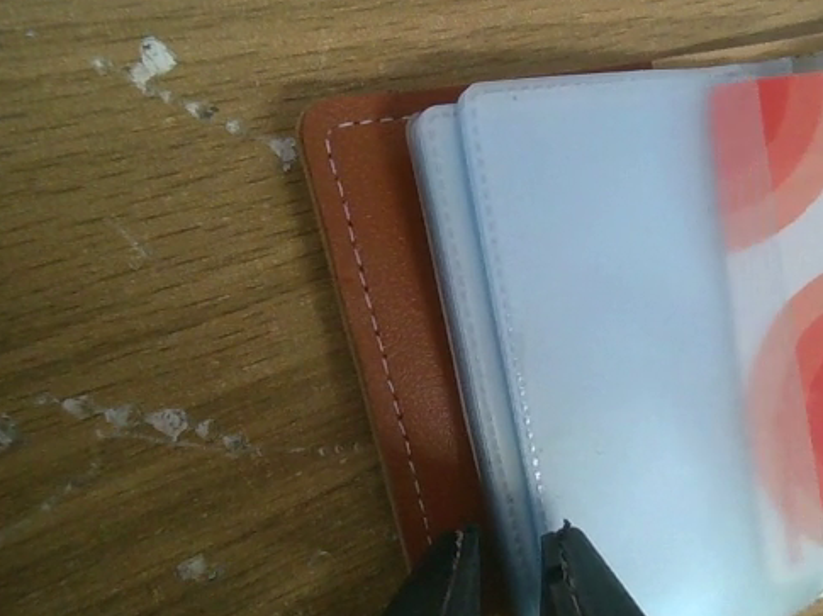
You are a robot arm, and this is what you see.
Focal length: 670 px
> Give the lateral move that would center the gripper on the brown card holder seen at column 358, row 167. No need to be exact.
Left 0.02 metres
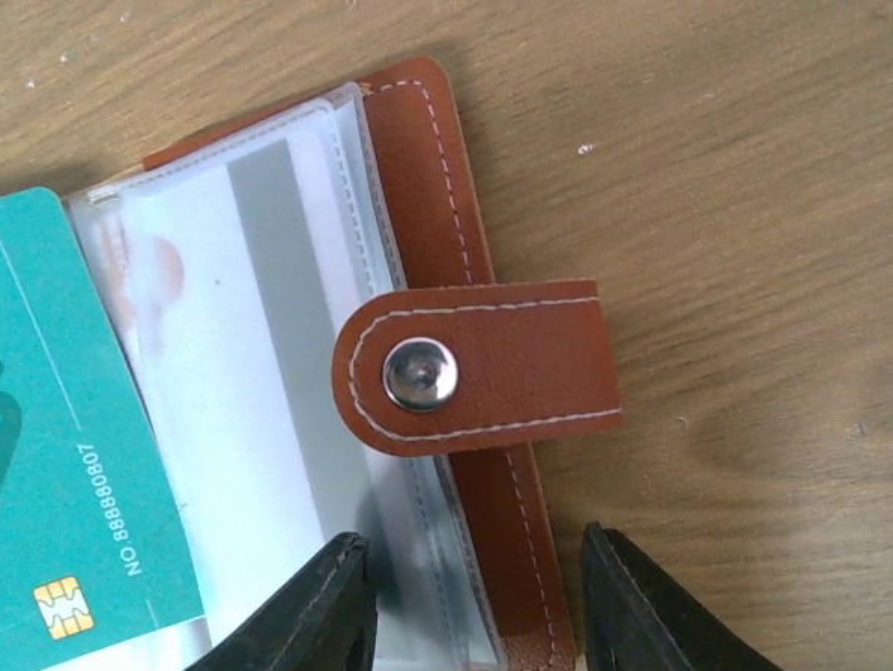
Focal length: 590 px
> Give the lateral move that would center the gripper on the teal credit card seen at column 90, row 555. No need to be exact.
Left 0.07 metres
